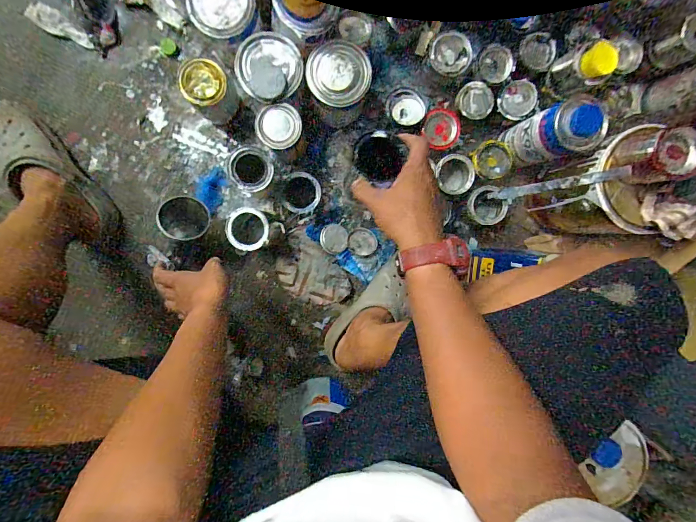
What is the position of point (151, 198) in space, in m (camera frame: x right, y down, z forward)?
(-0.392, -0.124, 0.710)

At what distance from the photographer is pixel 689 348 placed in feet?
2.496

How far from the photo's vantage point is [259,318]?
0.729 meters

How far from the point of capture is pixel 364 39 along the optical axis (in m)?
0.646

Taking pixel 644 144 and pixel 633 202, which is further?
pixel 633 202

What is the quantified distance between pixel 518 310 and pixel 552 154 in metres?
0.371

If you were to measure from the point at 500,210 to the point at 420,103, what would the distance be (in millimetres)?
254

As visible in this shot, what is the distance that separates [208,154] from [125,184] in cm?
17.0

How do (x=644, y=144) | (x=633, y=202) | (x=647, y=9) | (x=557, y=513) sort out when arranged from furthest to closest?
(x=647, y=9) > (x=633, y=202) > (x=644, y=144) > (x=557, y=513)

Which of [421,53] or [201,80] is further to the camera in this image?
[421,53]

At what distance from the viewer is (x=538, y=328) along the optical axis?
337 mm

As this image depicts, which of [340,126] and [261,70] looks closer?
[261,70]

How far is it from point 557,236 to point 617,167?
217mm

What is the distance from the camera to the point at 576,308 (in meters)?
0.322

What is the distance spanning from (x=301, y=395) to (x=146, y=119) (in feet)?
2.062

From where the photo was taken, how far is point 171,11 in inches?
26.83

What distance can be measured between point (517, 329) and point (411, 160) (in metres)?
0.217

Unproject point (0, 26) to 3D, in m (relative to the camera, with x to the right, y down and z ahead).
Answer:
(-0.574, -0.387, 0.589)

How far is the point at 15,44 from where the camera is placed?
1.998 ft

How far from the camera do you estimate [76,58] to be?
664 mm

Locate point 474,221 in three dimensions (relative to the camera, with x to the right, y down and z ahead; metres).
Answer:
(0.249, -0.078, 0.702)

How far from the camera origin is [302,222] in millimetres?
732

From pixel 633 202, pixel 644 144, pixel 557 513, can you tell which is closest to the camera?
pixel 557 513
